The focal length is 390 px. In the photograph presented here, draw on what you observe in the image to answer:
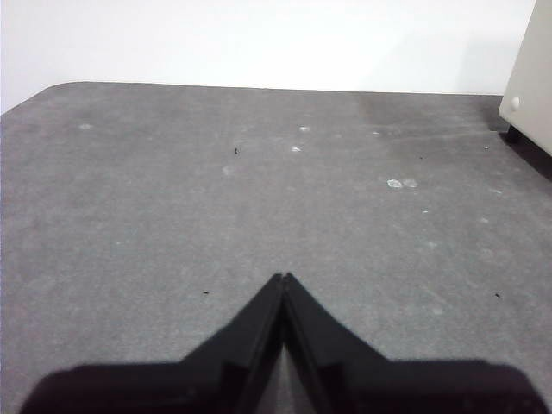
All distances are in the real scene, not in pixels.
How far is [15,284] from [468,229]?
14.82 inches

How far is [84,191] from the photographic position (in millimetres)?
390

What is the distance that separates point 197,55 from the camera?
2.204ft

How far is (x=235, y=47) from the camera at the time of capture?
66.6 centimetres

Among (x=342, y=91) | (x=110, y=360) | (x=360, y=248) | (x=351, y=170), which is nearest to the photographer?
(x=110, y=360)

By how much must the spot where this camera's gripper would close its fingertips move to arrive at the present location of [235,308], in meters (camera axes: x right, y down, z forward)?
(-0.033, 0.041, 0.150)

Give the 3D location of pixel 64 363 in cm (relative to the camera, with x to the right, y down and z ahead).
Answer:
(-12.9, 9.2, 23.3)

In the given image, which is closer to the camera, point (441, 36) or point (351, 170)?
point (351, 170)

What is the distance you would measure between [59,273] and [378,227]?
0.873 ft

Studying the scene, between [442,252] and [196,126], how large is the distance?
0.364 meters

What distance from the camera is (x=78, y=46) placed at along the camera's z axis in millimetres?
659

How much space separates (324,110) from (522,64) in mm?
267

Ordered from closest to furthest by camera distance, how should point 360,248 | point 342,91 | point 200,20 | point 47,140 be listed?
point 360,248
point 47,140
point 200,20
point 342,91

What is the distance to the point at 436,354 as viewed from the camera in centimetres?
25.0

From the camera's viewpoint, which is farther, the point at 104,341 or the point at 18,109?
the point at 18,109

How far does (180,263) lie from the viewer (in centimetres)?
30.9

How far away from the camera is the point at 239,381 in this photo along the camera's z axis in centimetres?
6.6

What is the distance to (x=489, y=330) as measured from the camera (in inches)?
10.51

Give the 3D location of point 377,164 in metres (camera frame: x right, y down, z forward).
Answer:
(0.114, -0.052, 0.470)

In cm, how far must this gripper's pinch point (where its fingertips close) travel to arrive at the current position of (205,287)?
17.8

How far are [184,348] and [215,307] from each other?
0.122 ft

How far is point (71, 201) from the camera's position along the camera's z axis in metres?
0.375

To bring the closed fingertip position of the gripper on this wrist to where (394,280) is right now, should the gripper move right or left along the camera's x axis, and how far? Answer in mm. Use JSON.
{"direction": "right", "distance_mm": 86}

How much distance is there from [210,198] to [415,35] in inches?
19.27

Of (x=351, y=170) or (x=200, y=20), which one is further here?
(x=200, y=20)

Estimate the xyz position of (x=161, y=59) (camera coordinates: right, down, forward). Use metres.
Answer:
(-0.206, -0.255, 0.674)

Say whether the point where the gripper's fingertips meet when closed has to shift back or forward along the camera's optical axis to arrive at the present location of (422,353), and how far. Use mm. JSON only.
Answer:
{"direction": "forward", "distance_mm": 127}
